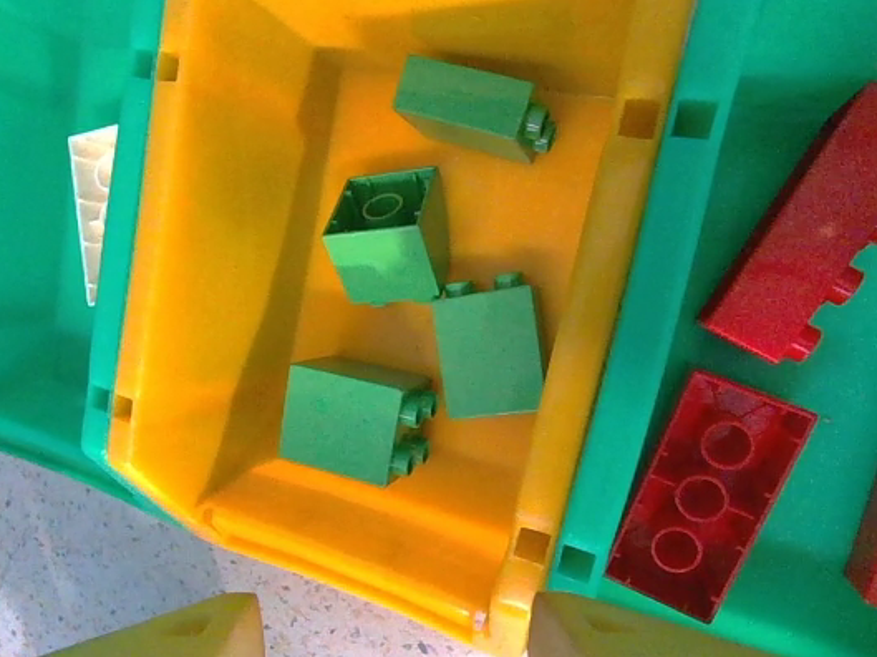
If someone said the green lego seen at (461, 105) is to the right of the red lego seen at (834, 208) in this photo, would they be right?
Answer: no
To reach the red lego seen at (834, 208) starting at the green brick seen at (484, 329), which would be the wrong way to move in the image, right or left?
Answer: left
